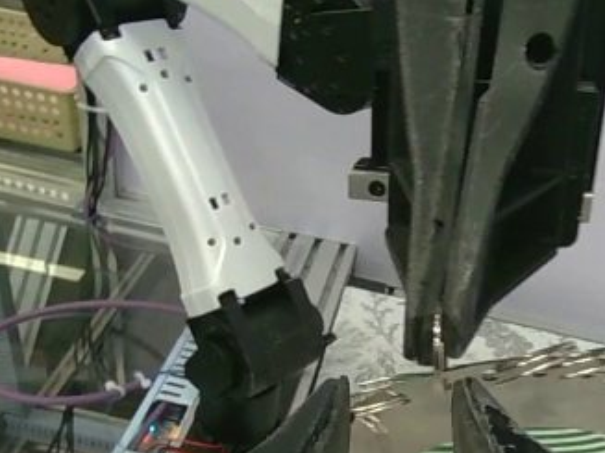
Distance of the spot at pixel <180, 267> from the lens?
Estimated at 51.1 centimetres.
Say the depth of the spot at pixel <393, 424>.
60.4 centimetres from the camera.
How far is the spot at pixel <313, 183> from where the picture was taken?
The spot at pixel <313, 183> sits about 81.8 centimetres away.
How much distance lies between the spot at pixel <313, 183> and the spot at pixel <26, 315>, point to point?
About 31.8 centimetres apart.
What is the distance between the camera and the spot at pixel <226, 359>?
Roughly 49.9 centimetres from the viewpoint.
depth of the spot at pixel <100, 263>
Somewhere near 77.7 centimetres.
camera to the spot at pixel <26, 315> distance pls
Depth: 68.8 centimetres.
